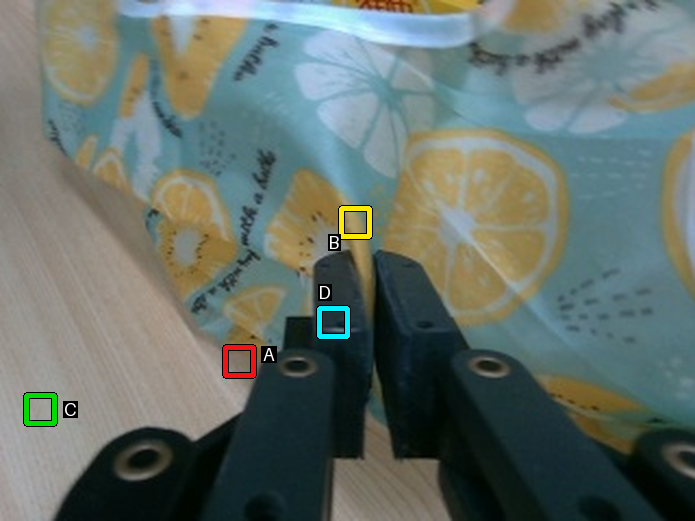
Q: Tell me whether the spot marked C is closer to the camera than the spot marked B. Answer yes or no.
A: no
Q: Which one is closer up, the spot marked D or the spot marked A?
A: The spot marked D is nearer.
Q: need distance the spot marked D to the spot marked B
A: Roughly 4.6 cm in a straight line.
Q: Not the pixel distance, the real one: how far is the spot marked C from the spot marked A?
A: Close to 8.0 cm.
